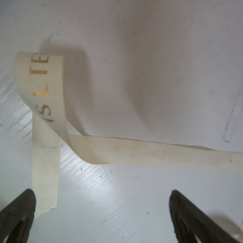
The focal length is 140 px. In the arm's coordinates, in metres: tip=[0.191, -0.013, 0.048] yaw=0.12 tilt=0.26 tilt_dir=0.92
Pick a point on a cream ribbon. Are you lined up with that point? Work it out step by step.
Cream ribbon: at (161, 155)
Where the gripper would land: (92, 162)
Gap right in the picture ≈ 0.074 m
Gap up in the picture ≈ 0.001 m
Picture right, in the arm's axes = (cos(yaw), sin(yaw)) = (cos(0.12), sin(0.12)) = (0.993, 0.120)
Picture up, in the arm's axes = (-sin(yaw), cos(yaw)) = (-0.120, 0.993)
Move = gap right × picture right + gap up × picture up = 0.074 × (0.993, 0.120) + 0.001 × (-0.120, 0.993) = (0.073, 0.010) m
New position = tip + move = (0.191, -0.013) + (0.073, 0.010) = (0.264, -0.003) m
Length of the move = √(0.073² + 0.010²) = 0.074 m
Lined up (within 0.02 m)? 0.074 ≥ 0.02, so no
